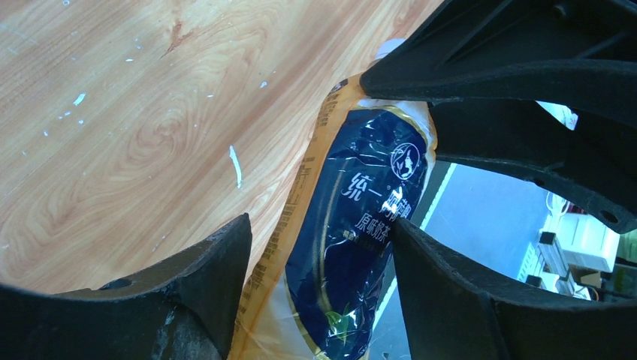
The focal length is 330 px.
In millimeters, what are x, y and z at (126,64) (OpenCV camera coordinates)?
(-126, -76, 205)

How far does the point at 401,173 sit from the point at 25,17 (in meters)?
0.215

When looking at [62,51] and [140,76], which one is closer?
[62,51]

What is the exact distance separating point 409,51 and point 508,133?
6.7 cm

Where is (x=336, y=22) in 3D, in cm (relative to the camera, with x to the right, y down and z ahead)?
(1.2, -15.4, 30.9)

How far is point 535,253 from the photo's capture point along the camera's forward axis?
68.9cm

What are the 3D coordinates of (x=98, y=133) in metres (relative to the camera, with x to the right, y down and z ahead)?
(-0.139, -0.031, 0.198)

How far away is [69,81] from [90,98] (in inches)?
0.51

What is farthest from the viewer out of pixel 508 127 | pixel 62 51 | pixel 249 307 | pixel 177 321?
pixel 62 51

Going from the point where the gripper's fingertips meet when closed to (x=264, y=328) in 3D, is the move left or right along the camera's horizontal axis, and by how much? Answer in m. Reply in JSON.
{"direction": "left", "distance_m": 0.021}

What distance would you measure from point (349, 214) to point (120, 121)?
167 mm

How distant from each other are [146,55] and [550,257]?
33.19 inches

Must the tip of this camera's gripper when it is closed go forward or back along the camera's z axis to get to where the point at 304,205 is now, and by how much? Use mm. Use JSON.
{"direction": "back", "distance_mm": 18}

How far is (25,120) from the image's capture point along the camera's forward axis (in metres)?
0.177

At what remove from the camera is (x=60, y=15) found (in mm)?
183

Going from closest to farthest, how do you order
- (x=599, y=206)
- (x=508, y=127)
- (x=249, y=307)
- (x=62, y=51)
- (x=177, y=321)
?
(x=177, y=321) < (x=249, y=307) < (x=599, y=206) < (x=508, y=127) < (x=62, y=51)

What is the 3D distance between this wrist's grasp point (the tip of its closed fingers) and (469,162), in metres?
0.086

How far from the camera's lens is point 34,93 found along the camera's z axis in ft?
0.585

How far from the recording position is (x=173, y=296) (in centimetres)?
6.8

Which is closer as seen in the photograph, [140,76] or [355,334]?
[355,334]

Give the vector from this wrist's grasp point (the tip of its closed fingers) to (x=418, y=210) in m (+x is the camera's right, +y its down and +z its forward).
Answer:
(0.120, 0.017, 0.259)

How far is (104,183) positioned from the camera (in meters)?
0.202

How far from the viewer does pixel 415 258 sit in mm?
110

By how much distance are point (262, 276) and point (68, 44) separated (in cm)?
18.1

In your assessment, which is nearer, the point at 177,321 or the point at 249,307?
the point at 177,321

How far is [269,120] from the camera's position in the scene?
0.272m

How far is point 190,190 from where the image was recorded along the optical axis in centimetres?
23.5
